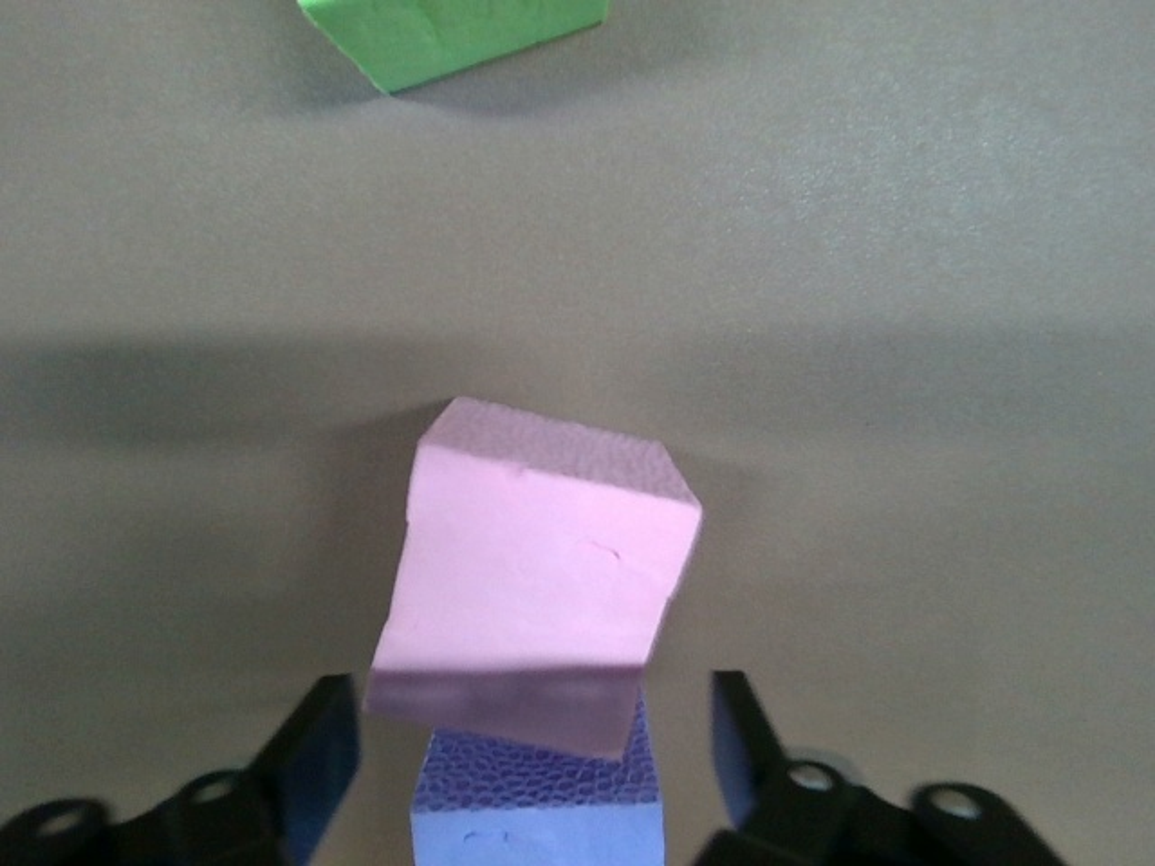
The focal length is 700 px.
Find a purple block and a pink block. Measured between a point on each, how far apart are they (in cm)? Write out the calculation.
Purple block: pixel (535, 801), depth ~ 13.9 cm
Pink block: pixel (538, 574), depth ~ 13.3 cm
Difference across the image ~ 4.7 cm
Depth difference = 13.9 - 13.3 = 0.6 cm
Distance = sqrt(difference across the image**2 + depth difference**2) = sqrt(4.7**2 + 0.6**2) = 4.7 cm
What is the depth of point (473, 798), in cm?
13.9
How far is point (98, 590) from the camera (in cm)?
20.5
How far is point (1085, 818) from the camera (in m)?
0.23
